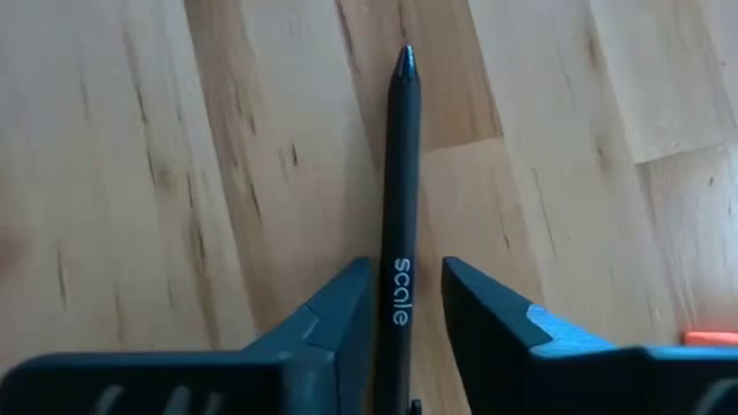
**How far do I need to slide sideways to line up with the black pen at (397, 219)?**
It's 0.005 meters left.

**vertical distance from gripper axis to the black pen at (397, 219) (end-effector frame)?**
The black pen at (397, 219) is 0.016 meters up.

